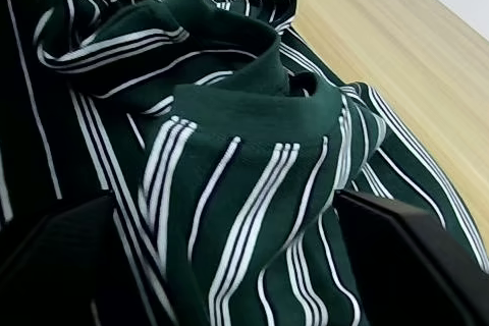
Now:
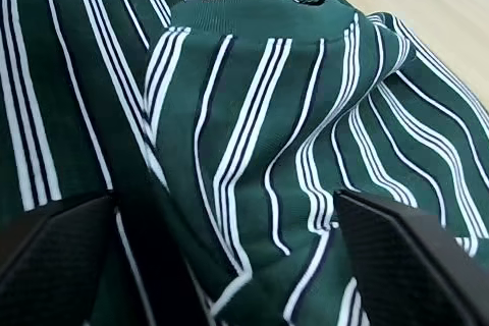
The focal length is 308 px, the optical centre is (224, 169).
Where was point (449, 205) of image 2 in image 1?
hidden
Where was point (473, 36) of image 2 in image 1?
[441, 99]
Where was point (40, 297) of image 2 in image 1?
on the gripper
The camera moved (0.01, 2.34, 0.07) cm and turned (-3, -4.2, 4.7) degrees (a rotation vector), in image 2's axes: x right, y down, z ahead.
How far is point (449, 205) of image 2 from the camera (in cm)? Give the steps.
Same point in image 1: hidden, so can't triangulate
Estimated depth ≈ 15.9 cm
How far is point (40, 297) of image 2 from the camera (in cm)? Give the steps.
Same point in image 1: it moves with the camera, so can't triangulate
Estimated depth ≈ 6.4 cm
